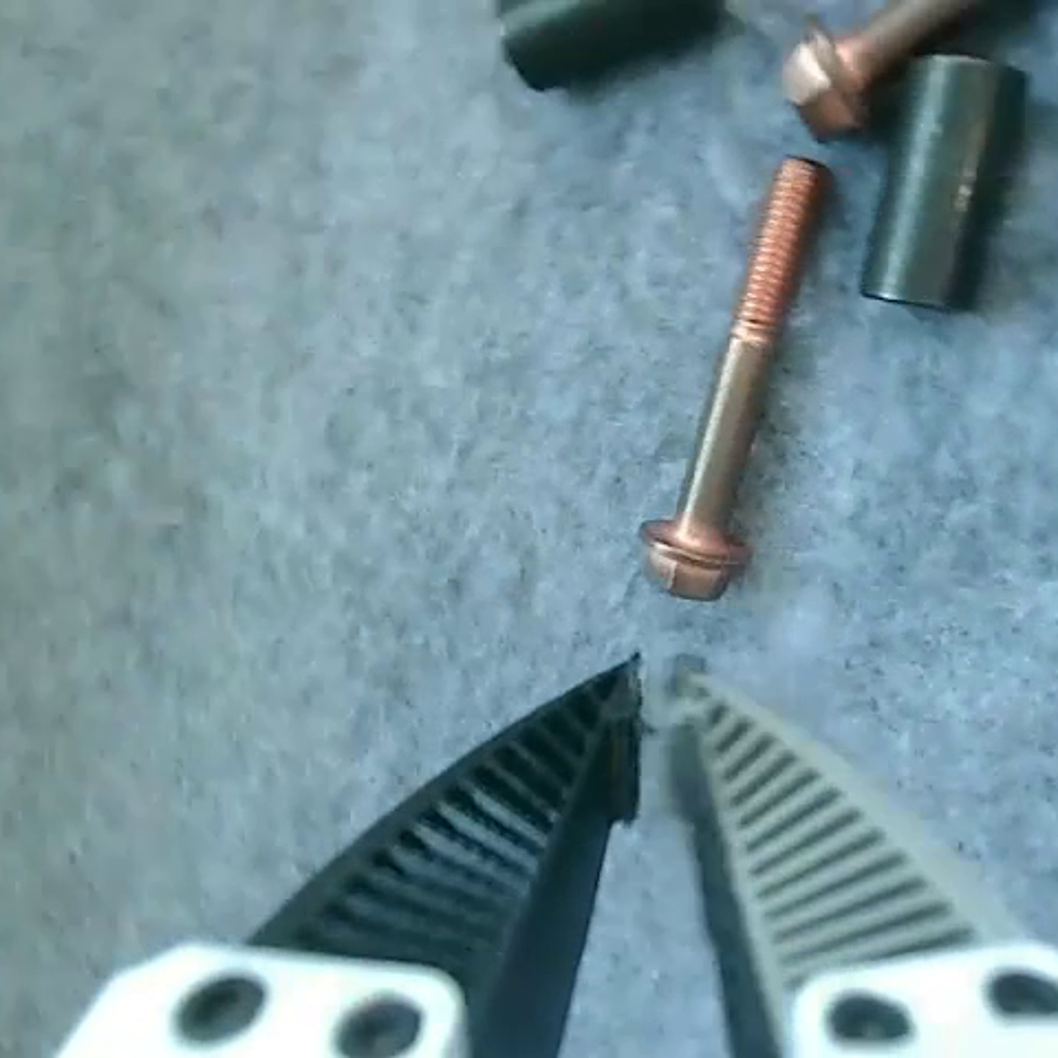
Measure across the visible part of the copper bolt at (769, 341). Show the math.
Physical size ≈ 7.3 cm
Opposite edges: (674, 595), (828, 184)
Size in pixels = √((828 - 674)² + (595 - 184)²) = 439 px
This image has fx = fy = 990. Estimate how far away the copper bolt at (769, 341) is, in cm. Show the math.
Distance from the camera = focal length · physical size / size in pixels = 990 · 7.3 / 439 = 16.5 cm
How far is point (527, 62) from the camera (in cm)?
16.8
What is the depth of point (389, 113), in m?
0.19
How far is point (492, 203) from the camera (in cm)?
18.8
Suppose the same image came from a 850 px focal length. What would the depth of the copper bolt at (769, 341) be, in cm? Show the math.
Distance from the camera = focal length · physical size / size in pixels = 850 · 7.3 / 439 = 14.1 cm
